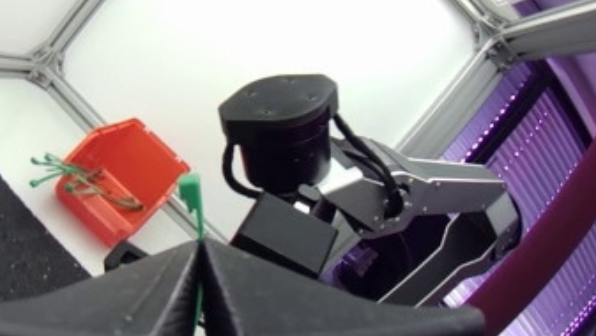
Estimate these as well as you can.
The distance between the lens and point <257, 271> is 7.7 cm.
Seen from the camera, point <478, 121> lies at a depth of 268.3 cm.
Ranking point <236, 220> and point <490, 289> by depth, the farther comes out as point <490, 289>.
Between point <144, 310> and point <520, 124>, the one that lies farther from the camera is point <520, 124>.
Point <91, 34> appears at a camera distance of 76.3 cm.
